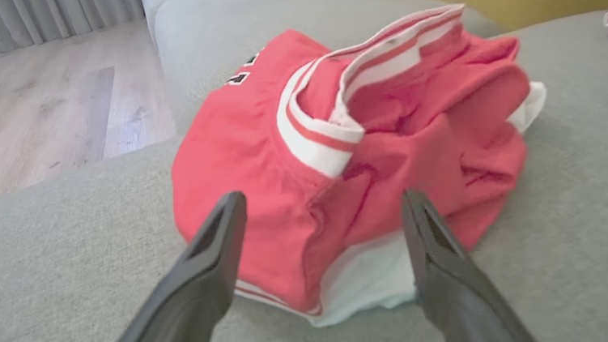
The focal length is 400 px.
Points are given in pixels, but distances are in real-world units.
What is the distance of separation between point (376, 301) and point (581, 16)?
53.4cm

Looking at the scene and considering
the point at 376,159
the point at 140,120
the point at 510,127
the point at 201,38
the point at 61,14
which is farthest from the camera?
the point at 61,14

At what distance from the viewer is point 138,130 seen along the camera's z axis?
1.36 meters

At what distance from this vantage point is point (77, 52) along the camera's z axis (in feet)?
8.55

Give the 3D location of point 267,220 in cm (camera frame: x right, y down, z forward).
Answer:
(-1.4, 1.9, 15.2)

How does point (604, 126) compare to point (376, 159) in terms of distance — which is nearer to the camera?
point (376, 159)

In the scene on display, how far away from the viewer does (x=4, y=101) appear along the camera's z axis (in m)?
1.92

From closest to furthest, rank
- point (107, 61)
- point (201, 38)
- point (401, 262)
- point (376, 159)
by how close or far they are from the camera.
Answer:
point (376, 159), point (401, 262), point (201, 38), point (107, 61)

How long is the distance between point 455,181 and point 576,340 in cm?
7.6

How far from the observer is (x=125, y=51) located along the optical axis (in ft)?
7.84

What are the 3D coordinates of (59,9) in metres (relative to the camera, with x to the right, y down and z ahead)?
(-1.862, -1.234, 3.049)

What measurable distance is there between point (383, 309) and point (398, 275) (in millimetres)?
17

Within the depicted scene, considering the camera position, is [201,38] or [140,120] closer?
[201,38]

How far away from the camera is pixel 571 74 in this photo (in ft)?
1.05

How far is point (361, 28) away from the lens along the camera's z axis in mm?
634

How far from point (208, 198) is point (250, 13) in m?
0.73

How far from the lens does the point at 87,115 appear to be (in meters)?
1.57

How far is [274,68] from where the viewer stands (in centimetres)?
24.1

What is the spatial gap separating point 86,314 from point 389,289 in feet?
0.48

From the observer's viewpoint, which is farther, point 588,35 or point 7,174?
point 7,174

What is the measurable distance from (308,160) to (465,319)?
80mm

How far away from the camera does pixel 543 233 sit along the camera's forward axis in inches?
7.28

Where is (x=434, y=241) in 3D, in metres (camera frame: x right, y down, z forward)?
(0.028, 0.015, 0.083)
